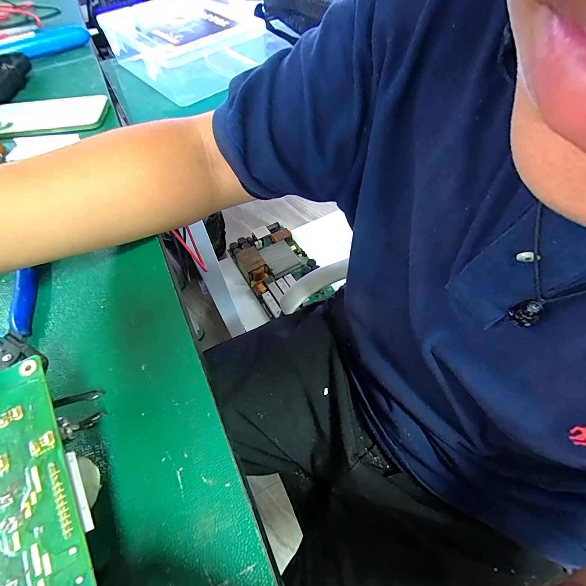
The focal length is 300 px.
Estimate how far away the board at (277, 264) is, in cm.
92.3
